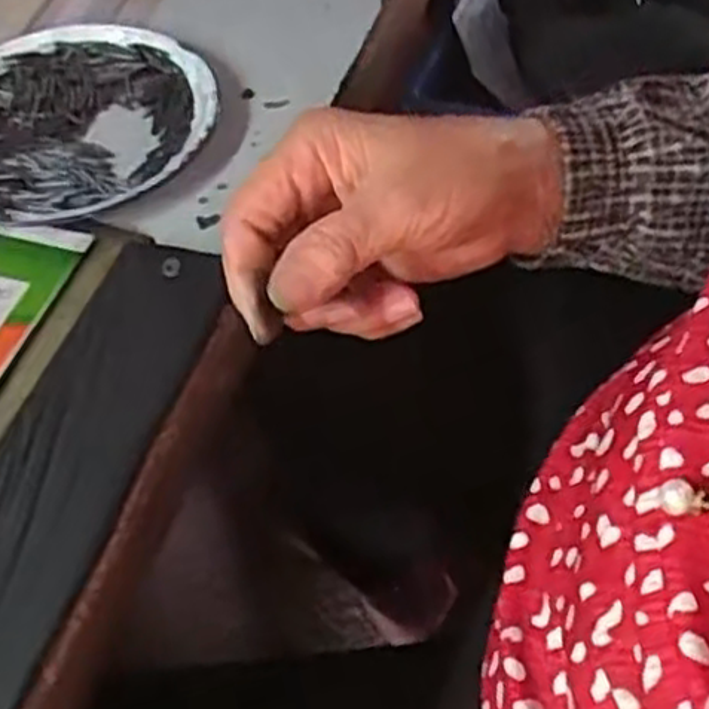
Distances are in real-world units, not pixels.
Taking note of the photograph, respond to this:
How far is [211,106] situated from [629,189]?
0.618 ft

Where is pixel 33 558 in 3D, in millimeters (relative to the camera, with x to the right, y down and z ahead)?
(-104, 66, 335)

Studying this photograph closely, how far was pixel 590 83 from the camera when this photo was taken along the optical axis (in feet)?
1.994

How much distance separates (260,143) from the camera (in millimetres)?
459

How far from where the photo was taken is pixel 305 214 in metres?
0.351

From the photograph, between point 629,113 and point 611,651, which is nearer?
point 611,651

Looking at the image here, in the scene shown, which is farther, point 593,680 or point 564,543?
point 564,543

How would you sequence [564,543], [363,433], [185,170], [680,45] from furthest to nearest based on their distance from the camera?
[363,433] → [680,45] → [185,170] → [564,543]

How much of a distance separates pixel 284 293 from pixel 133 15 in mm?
259

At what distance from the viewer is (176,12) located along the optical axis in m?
0.524

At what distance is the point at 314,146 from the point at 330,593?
754 mm

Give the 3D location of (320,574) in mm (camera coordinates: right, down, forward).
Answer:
(-34, 218, 1029)

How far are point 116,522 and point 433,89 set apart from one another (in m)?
0.391

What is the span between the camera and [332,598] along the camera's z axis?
1.036 metres

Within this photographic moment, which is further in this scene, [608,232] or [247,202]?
[608,232]

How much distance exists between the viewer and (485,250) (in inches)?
14.80

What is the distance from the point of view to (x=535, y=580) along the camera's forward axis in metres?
0.387

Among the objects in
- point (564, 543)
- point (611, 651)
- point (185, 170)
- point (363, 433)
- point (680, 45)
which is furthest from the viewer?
point (363, 433)

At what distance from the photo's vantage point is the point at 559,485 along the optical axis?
1.333 ft

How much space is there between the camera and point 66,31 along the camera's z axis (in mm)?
494

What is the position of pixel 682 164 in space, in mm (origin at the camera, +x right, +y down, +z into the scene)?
(123, -71, 375)

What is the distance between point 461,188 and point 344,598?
76.0 cm

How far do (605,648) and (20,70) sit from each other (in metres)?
0.368
